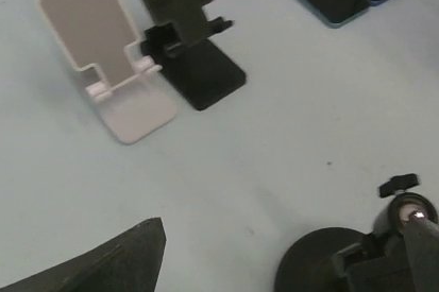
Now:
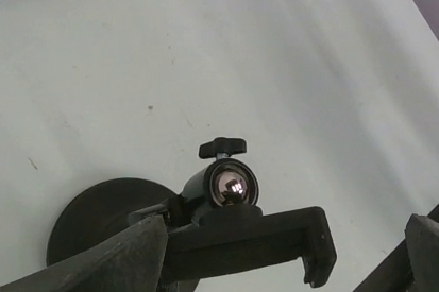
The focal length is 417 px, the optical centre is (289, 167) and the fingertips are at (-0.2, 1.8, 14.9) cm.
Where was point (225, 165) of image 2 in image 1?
[403, 199]
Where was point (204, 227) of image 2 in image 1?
[391, 256]
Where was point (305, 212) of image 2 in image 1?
out of view
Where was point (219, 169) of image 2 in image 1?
[399, 204]
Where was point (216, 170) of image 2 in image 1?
[396, 205]
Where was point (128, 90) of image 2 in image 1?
[308, 153]
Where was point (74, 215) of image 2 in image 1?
[288, 267]
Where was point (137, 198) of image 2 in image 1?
[335, 243]
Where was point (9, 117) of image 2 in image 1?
[226, 196]
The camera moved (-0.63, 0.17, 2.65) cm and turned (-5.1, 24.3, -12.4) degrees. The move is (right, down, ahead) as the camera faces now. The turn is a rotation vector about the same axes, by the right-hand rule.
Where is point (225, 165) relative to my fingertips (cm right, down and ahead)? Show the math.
In image 1: (403, 199)
Lens distortion: small
Without the rotation = (403, 199) rotated by (5.1, -24.3, 12.4) degrees = (219, 165)
Disparity in x = 219 - 225 = -6 px, too small to triangulate
Depth by eye ~ 18.0 cm
Right of the camera = (x - centre x) * depth / focal length = (225 - 289) * 18.0 / 417 = -2.8 cm
Down from the camera = (y - centre y) * depth / focal length = (165 - 167) * 18.0 / 417 = -0.1 cm
From the fingertips = (right, down, depth) - fingertips = (-2.8, -0.1, 18.0) - (-0.2, 1.8, 14.9) = (-2.6, -1.9, 3.1) cm
Between the fingers? no
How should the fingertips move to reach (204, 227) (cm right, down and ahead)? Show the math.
In image 1: (391, 256)
Lens distortion: small
Without the rotation = (391, 256) rotated by (5.1, -24.3, 12.4) degrees = (195, 218)
Disparity in x = 195 - 204 = -9 px, too small to triangulate
Depth by eye ~ 16.2 cm
Right of the camera = (x - centre x) * depth / focal length = (204 - 289) * 16.2 / 417 = -3.3 cm
Down from the camera = (y - centre y) * depth / focal length = (227 - 167) * 16.2 / 417 = 2.3 cm
From the fingertips = (right, down, depth) - fingertips = (-3.3, 2.3, 16.2) - (-0.2, 1.8, 14.9) = (-3.1, 0.5, 1.3) cm
Between the fingers? maybe
